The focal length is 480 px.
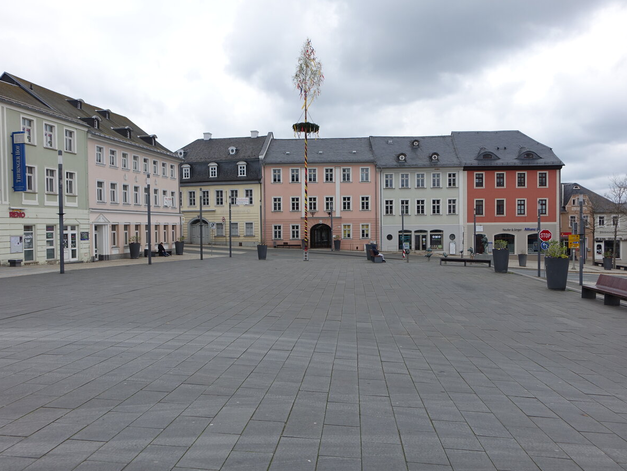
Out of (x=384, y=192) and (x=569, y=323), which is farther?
(x=384, y=192)

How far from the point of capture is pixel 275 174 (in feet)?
178

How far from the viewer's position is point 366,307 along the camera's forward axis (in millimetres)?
10868

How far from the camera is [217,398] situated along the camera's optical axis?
15.2ft

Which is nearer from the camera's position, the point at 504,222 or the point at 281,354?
the point at 281,354

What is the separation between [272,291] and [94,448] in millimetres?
10124

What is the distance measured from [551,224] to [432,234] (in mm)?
12972

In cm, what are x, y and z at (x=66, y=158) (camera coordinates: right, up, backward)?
(-1587, 492, -3057)

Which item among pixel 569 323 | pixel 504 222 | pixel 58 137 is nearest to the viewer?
pixel 569 323

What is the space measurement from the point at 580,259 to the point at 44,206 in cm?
2792

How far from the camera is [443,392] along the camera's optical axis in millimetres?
5005

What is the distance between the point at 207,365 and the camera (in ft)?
19.0

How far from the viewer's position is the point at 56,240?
29243 millimetres

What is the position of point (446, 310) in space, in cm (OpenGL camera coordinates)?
(297, -167, -1061)

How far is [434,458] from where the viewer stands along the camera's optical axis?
3.47 m

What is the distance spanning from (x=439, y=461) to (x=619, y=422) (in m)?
2.06

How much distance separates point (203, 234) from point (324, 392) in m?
53.3

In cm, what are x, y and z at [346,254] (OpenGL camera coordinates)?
(302, -178, -4397)

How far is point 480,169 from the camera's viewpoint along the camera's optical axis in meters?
52.7

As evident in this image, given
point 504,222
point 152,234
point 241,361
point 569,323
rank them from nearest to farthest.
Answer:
point 241,361
point 569,323
point 152,234
point 504,222

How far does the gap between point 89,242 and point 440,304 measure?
27881 millimetres

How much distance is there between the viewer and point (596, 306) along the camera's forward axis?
11.8 m

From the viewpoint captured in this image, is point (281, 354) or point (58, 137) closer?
point (281, 354)
